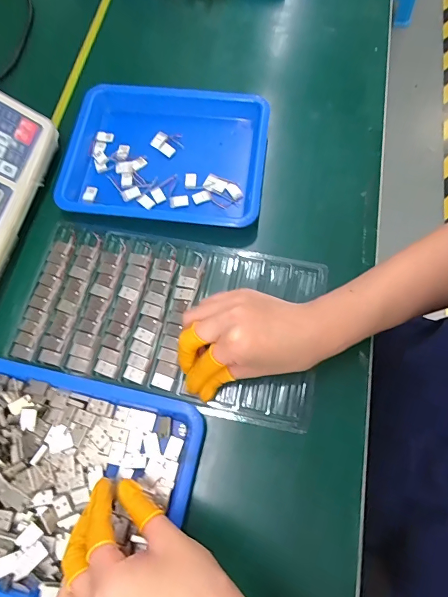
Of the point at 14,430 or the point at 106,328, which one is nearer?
the point at 14,430

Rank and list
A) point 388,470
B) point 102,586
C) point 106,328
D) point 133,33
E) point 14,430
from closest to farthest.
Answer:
point 102,586 → point 388,470 → point 14,430 → point 106,328 → point 133,33

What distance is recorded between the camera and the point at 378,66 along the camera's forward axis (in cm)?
45.5

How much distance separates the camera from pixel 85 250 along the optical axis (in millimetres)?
392

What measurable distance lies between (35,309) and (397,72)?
1577 millimetres

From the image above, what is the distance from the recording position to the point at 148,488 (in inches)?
12.33

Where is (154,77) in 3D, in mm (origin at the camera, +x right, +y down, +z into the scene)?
(-107, -342, 578)

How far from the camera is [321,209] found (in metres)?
0.42

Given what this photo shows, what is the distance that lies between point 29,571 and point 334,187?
453 millimetres

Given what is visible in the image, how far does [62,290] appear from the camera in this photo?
379mm

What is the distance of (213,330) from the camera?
29.4cm

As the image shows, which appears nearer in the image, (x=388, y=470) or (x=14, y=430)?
(x=388, y=470)

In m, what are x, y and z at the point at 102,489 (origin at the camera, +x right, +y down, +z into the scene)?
(-0.092, 0.146, 0.285)

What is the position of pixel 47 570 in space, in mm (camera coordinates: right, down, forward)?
(-134, 207, 285)

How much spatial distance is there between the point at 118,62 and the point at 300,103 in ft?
1.01

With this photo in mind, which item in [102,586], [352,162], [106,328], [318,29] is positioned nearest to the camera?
[102,586]

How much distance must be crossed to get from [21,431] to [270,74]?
0.50 m

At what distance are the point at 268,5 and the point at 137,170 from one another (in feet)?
1.13

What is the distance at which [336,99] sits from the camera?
0.46 m

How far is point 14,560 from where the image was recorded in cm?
28.3

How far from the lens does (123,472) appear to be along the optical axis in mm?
320

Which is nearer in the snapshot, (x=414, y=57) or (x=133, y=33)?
(x=133, y=33)

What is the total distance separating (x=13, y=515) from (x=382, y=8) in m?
0.71
